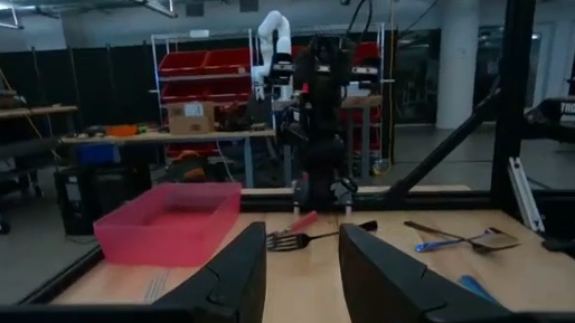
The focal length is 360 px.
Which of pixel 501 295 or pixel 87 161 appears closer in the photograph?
pixel 501 295

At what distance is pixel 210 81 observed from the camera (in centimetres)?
383.0

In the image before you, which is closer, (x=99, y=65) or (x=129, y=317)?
(x=129, y=317)

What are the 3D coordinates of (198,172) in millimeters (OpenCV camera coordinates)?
(-667, 86, 2693)

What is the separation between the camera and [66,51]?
4524 mm

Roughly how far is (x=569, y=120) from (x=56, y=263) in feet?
9.126

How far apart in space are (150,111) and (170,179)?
6.641 ft

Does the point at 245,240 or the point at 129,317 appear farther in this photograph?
the point at 245,240

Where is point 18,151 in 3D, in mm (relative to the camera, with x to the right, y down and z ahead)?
(-2471, -93, 3241)

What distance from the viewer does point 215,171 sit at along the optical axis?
121.91 inches

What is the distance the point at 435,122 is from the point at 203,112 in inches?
142.89

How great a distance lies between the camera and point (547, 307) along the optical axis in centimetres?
41.2

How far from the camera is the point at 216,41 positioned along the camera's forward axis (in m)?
4.293

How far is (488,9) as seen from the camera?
4880 millimetres

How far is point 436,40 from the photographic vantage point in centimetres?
499.4

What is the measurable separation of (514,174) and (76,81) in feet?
16.255

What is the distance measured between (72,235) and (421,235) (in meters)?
3.001

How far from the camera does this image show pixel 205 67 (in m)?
3.781

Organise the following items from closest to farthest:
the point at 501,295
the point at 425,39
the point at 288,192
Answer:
the point at 501,295 → the point at 288,192 → the point at 425,39

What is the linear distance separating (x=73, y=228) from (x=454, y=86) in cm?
481.5

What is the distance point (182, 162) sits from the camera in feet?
9.085

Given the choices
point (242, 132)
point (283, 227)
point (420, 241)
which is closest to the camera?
point (420, 241)

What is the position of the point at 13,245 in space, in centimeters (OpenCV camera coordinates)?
(-209.7, 64.2, 266.5)
